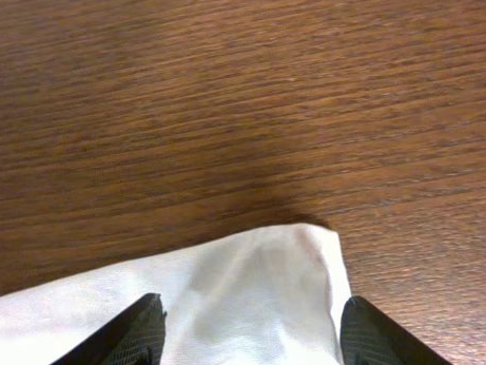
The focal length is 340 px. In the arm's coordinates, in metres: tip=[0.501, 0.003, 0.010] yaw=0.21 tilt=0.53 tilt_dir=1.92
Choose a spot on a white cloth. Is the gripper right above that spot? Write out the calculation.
White cloth: at (251, 287)
Going straight down, the gripper lands at: (255, 298)
Offset right in the picture ≈ -0.001 m
Offset up in the picture ≈ 0.004 m
Picture right, in the arm's axes = (cos(yaw), sin(yaw)) = (cos(0.21), sin(0.21)) = (0.978, 0.208)
Picture up, in the arm's axes = (-sin(yaw), cos(yaw)) = (-0.208, 0.978)
Move = offset right × picture right + offset up × picture up = -0.001 × (0.978, 0.208) + 0.004 × (-0.208, 0.978) = (-0.002, 0.004) m
Target = tip + move = (0.501, 0.003) + (-0.002, 0.004) = (0.499, 0.007) m
Distance to move = √((-0.002)² + 0.004²) = 0.004 m
Lined up (within 0.02 m)? 0.004 < 0.02, so yes
